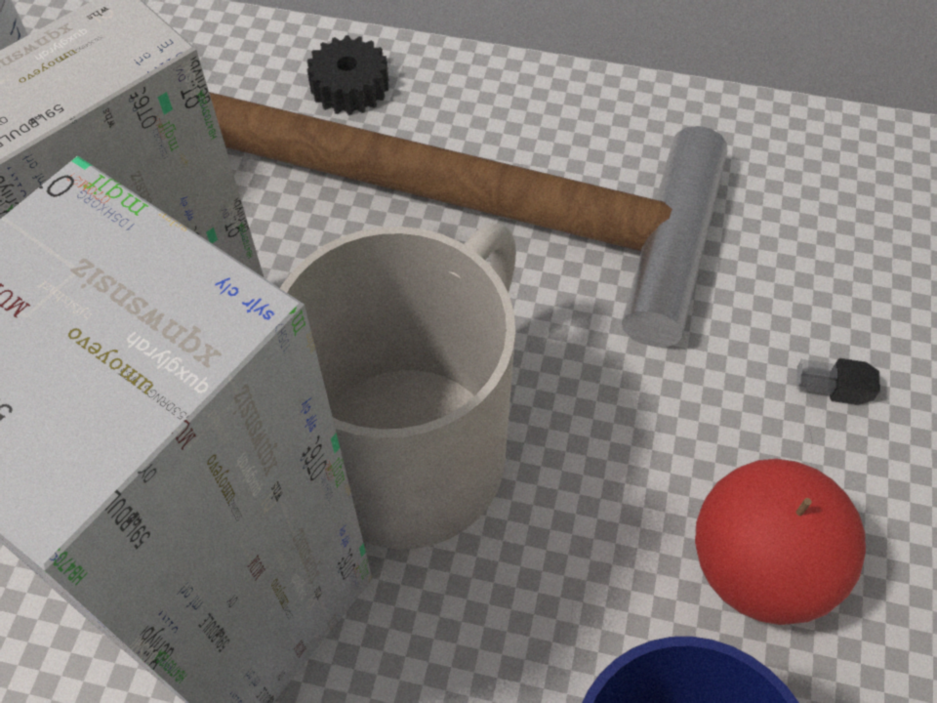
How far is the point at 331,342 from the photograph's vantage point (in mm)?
401

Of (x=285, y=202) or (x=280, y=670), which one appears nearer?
(x=280, y=670)

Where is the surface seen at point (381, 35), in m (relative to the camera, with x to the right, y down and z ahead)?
(-0.047, -0.171, 0.555)

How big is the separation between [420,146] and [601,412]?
152 millimetres

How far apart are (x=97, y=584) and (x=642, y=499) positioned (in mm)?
250

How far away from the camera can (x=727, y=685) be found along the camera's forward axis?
32.0 cm

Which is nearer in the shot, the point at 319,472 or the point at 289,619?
the point at 319,472

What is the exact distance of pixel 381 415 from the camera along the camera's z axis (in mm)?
433

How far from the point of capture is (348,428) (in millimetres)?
322

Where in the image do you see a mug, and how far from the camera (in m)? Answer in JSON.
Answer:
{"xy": [415, 366], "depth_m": 0.442}

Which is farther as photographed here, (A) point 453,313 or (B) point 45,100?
(A) point 453,313

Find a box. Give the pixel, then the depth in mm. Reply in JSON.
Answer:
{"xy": [169, 443], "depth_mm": 214}

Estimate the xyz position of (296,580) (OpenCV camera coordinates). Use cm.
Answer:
(-5.5, 7.3, 32.6)

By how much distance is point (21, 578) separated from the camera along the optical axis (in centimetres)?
40.1

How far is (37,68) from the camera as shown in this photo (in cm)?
30.1

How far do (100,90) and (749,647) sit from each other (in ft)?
0.979

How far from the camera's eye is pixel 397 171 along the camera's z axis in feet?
1.576

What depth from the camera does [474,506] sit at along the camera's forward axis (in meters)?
0.399

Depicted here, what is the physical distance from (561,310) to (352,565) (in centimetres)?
15.9
